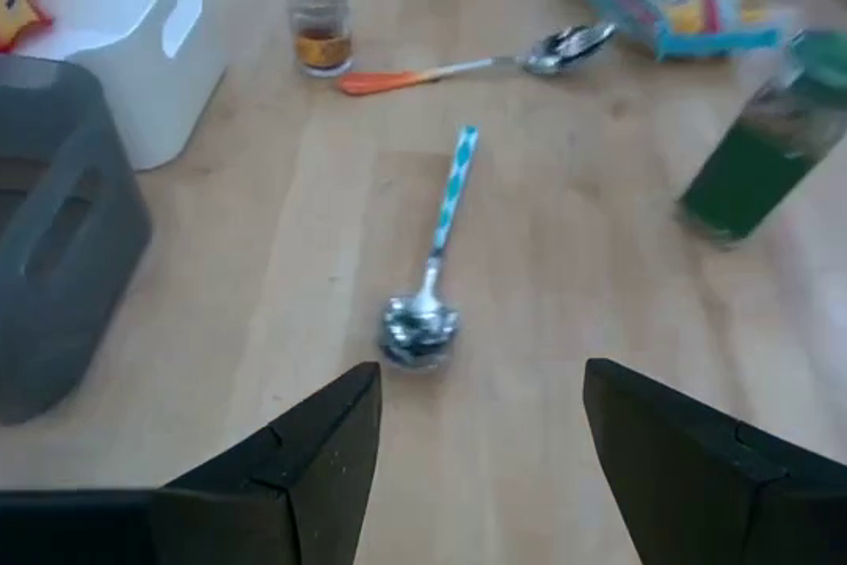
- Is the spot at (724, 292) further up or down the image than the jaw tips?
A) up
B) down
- A
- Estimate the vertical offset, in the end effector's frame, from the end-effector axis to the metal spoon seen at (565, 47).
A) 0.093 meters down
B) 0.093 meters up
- B
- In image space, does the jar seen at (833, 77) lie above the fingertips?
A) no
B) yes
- B
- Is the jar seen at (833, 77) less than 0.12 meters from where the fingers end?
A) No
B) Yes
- A
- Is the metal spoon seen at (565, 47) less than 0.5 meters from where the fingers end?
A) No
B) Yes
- B
